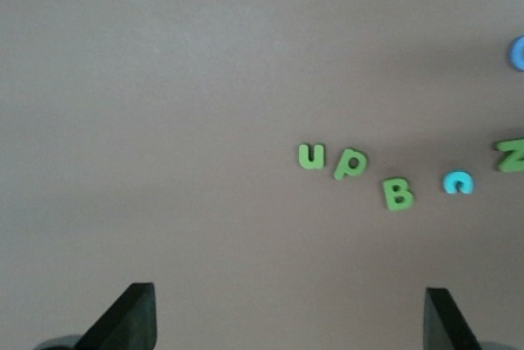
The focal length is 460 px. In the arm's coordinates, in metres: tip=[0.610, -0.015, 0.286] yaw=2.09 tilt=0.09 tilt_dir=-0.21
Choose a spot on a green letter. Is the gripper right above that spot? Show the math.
Green letter: at (398, 193)
Where the gripper would land: (327, 153)
Gap right in the picture ≈ 0.070 m
Gap up in the picture ≈ -0.040 m
Picture right, in the arm's axes = (cos(yaw), sin(yaw)) = (cos(2.09), sin(2.09)) = (-0.496, 0.868)
Picture up, in the arm's axes = (-sin(yaw), cos(yaw)) = (-0.868, -0.496)
Move = gap right × picture right + gap up × picture up = 0.070 × (-0.496, 0.868) + (-0.040) × (-0.868, -0.496) = (0.000, 0.081) m
Goal = tip + move = (0.610, -0.015) + (0.000, 0.081) = (0.610, 0.066) m
Length of the move = √(0.000² + 0.081²) = 0.081 m
Lined up (within 0.02 m)? 0.081 ≥ 0.02, so no
